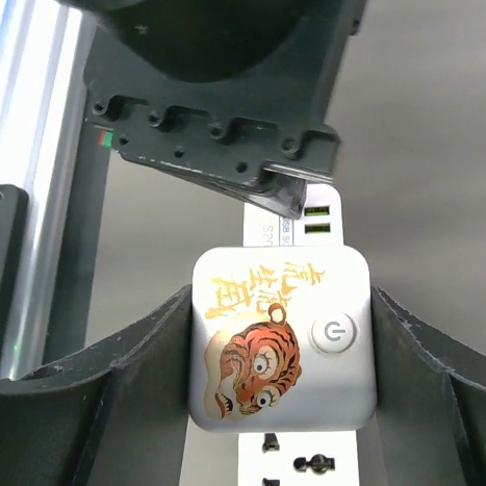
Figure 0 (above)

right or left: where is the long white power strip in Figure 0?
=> right
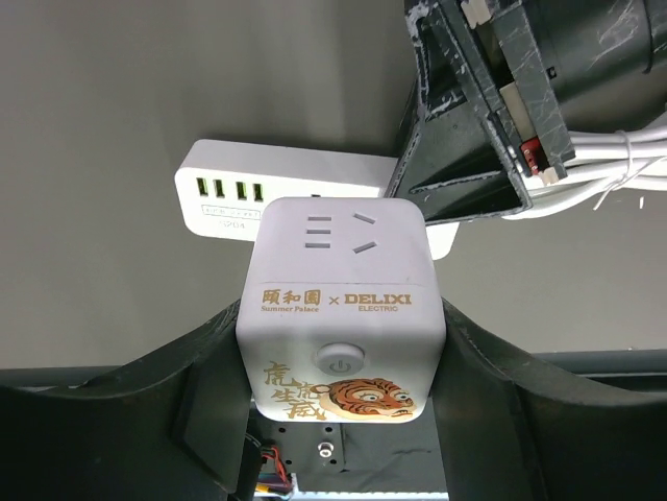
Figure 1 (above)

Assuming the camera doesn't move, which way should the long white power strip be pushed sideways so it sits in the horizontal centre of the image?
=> right
